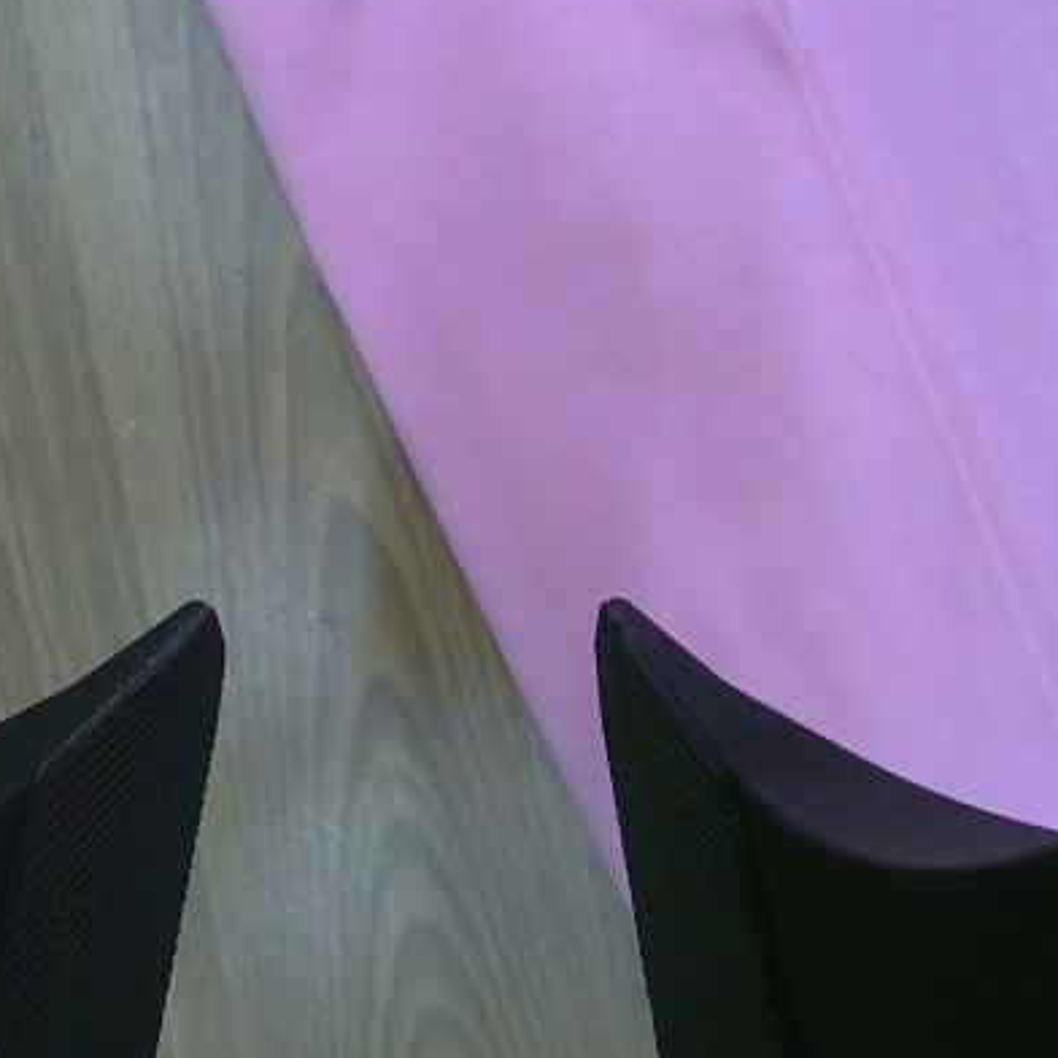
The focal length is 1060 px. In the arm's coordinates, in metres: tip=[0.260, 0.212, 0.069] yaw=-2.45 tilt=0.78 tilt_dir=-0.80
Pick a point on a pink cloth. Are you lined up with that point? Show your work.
Pink cloth: at (800, 209)
Where the gripper would land, going straight down: (434, 559)
Gap right in the picture: about 0.066 m
Gap up in the picture: about 0.064 m
Picture right, in the arm's axes = (cos(yaw), sin(yaw)) = (cos(-2.45), sin(-2.45)) = (-0.770, -0.638)
Picture up, in the arm's axes = (-sin(yaw), cos(yaw)) = (0.638, -0.770)
Move = gap right * picture right + gap up * picture up = 0.066 * (-0.770, -0.638) + 0.064 * (0.638, -0.770) = (-0.010, -0.091) m
Goal = tip + move = (0.260, 0.212) + (-0.010, -0.091) = (0.250, 0.121) m
Distance to move = sqrt((-0.010)^2 + (-0.091)^2) = 0.092 m
Lined up (within 0.02 m)? 0.092 >= 0.02, so no
